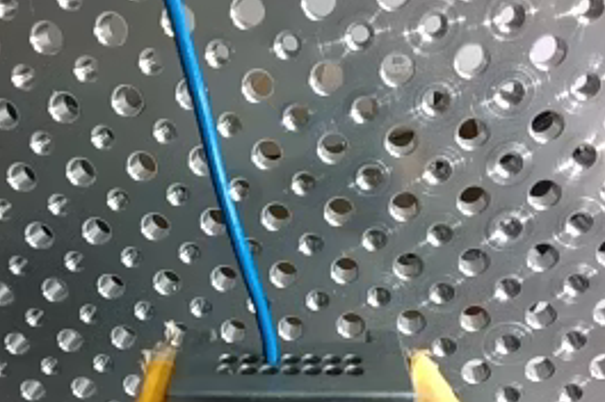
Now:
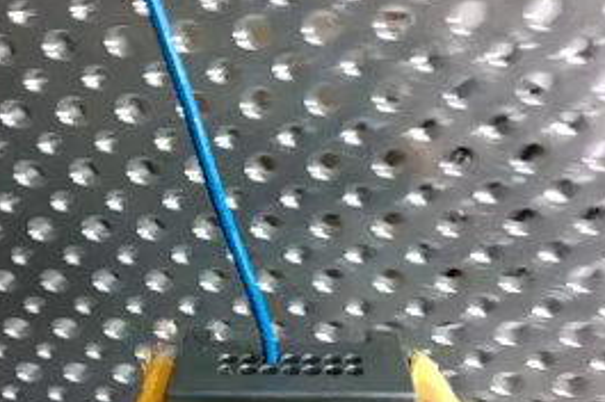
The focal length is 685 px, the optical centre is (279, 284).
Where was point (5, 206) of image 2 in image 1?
out of view
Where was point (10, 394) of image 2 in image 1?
out of view
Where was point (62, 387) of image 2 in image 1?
out of view
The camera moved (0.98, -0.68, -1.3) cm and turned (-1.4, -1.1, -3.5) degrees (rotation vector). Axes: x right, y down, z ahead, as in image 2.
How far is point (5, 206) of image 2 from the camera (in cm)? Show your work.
In image 1: out of view, so can't triangulate
Depth by eye ≈ 24.2 cm
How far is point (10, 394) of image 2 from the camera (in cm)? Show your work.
In image 1: out of view, so can't triangulate
Depth by eye ≈ 28.3 cm
